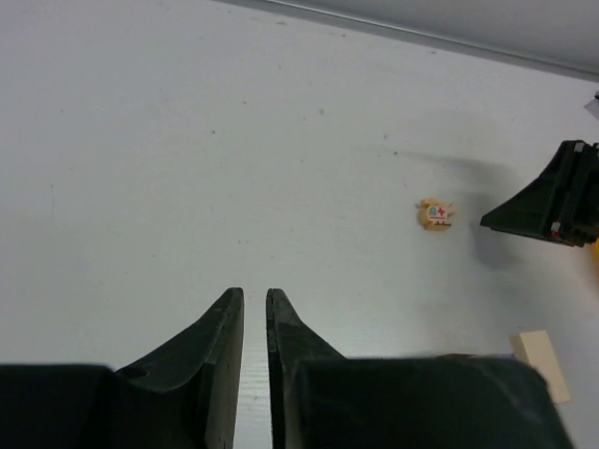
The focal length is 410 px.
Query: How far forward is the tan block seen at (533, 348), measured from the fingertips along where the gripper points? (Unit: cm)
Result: 6.2 cm.
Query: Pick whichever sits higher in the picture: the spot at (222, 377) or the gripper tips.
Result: The gripper tips.
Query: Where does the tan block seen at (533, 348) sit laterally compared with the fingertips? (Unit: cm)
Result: 21.8 cm right.
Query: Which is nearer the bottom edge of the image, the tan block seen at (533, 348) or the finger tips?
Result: The tan block seen at (533, 348).
